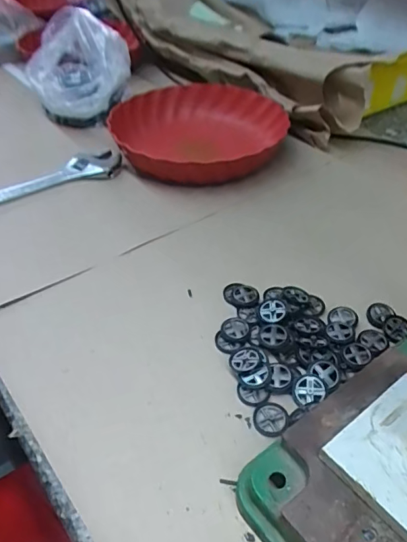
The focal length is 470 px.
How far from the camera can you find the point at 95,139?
69.8cm

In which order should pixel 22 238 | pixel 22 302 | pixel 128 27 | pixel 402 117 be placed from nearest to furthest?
pixel 22 302
pixel 22 238
pixel 402 117
pixel 128 27

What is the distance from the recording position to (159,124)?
2.363 ft

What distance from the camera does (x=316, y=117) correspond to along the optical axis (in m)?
0.66

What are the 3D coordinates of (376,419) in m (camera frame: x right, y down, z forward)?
(0.115, 0.099, 0.309)

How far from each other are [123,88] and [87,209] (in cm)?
23.6

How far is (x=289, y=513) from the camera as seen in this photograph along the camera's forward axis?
0.28 metres

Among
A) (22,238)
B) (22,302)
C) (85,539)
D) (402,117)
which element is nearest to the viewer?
(85,539)

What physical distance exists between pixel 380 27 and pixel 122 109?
1.786 feet

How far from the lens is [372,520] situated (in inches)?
10.73

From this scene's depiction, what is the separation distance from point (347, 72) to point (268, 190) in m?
0.18

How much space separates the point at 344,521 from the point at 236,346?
6.81 inches

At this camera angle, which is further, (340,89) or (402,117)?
(402,117)

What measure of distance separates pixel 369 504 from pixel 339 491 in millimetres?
18

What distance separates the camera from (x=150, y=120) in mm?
711

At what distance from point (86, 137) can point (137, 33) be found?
18.46 inches

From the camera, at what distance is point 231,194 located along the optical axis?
0.61 meters

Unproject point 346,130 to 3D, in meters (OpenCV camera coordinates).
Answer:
(0.200, -0.196, 0.659)

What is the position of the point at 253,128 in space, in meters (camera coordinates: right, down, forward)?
(0.076, -0.217, 0.718)

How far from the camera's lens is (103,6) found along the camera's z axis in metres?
1.12

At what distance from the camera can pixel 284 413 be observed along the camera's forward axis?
368 mm

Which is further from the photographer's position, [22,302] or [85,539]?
[22,302]
